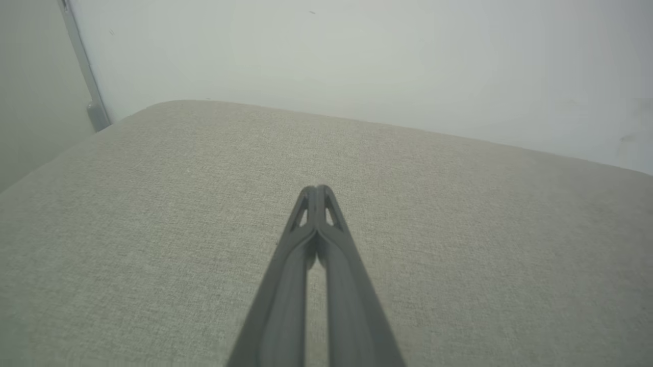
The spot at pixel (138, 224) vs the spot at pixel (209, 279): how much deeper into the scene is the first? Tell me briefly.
Around 3.1 cm deeper.
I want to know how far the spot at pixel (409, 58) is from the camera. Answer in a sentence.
I'd say 57.8 cm.
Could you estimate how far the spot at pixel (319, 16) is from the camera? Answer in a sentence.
The camera is 54.9 cm from the spot at pixel (319, 16).
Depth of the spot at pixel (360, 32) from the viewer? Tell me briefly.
Close to 55.9 cm.
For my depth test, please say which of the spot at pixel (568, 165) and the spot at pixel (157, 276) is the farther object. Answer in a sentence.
The spot at pixel (568, 165) is farther.
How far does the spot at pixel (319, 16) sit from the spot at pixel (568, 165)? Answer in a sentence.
That's roughly 57.8 cm.
